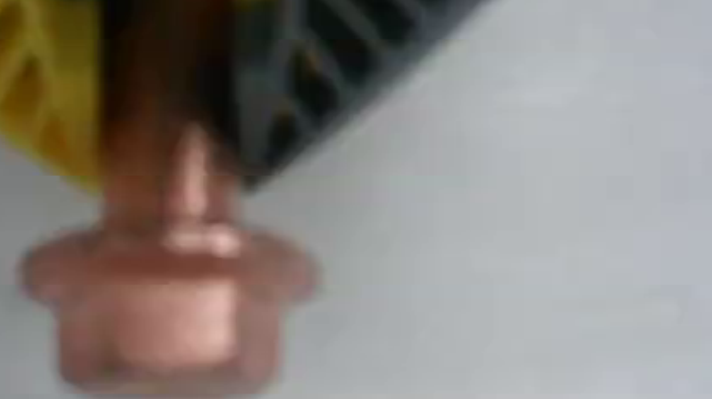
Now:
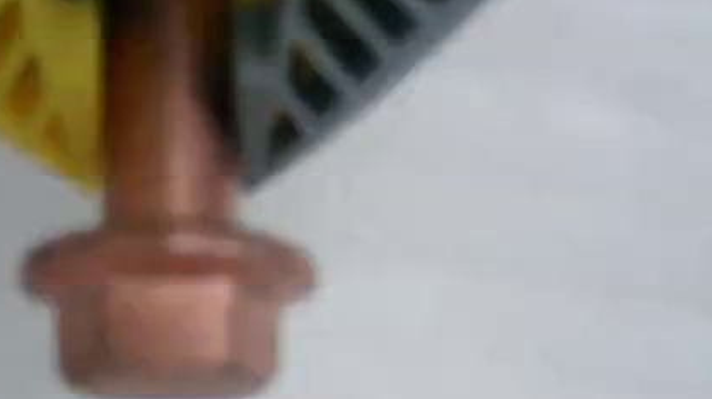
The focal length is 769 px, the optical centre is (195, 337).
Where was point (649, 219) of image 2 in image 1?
out of view
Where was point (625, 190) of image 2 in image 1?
out of view
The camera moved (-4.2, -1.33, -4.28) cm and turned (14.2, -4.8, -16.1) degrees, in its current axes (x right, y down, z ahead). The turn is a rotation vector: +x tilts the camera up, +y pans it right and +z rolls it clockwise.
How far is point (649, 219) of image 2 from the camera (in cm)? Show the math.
In image 1: out of view, so can't triangulate
Depth by eye: about 22.7 cm
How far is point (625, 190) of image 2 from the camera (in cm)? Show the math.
In image 1: out of view, so can't triangulate
Depth by eye: about 22.7 cm
